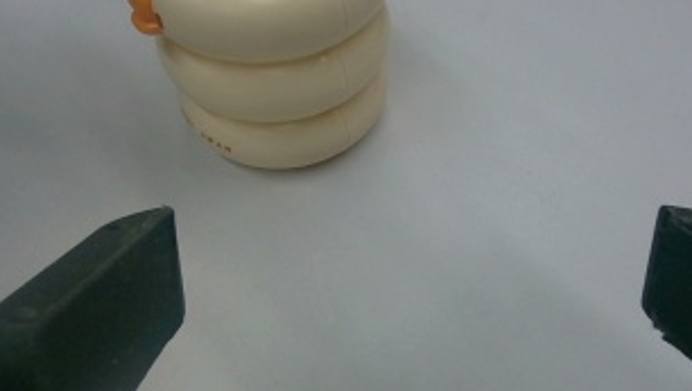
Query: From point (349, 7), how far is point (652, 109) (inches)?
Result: 7.2 in
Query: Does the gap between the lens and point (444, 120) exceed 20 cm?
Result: yes
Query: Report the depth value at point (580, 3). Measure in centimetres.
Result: 30.7 cm
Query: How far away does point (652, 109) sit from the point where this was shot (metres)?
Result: 0.253 m
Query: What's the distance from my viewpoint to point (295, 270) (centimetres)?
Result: 20.9 cm
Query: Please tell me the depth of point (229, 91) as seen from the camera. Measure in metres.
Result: 0.192 m
